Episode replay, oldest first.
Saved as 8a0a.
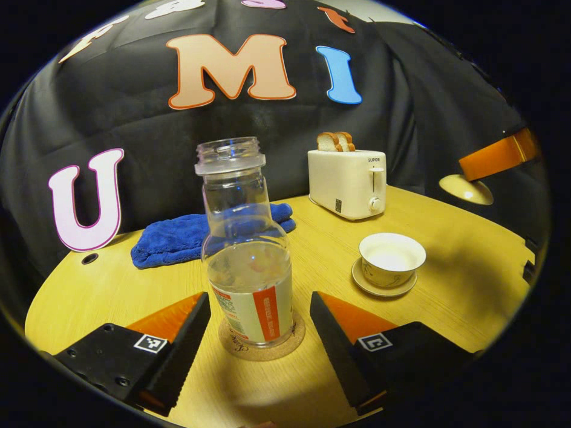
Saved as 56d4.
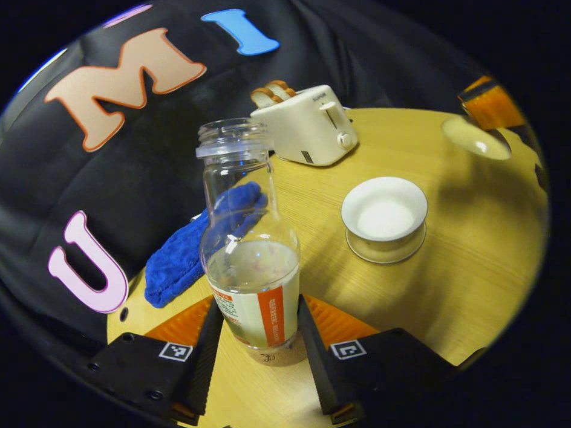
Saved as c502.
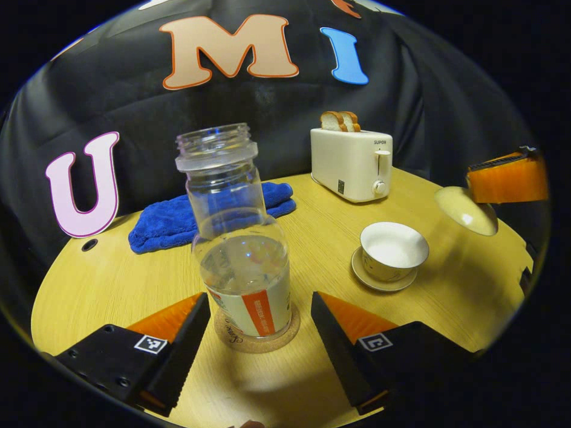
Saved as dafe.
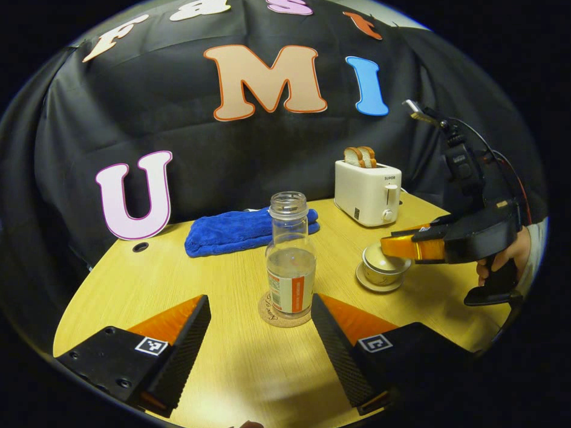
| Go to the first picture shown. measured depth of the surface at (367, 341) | 6.8 centimetres |
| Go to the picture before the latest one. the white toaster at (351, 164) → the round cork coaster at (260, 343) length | 34.6 centimetres |
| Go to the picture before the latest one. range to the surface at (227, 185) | 7.7 centimetres |
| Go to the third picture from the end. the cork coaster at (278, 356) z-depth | 12.0 centimetres |
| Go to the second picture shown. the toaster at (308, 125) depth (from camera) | 29.1 centimetres |
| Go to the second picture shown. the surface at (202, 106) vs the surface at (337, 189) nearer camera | The surface at (337, 189) |
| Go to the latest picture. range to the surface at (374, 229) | 46.1 centimetres |
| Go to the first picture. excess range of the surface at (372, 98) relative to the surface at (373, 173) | 17.9 centimetres |
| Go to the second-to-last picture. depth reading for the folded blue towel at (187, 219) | 31.7 centimetres |
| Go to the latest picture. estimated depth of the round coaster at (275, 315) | 23.5 centimetres |
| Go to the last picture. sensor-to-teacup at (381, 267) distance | 24.7 centimetres |
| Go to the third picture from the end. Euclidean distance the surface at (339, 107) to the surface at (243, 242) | 32.2 centimetres |
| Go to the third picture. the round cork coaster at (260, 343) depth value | 13.5 centimetres |
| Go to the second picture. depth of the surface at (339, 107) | 28.5 centimetres |
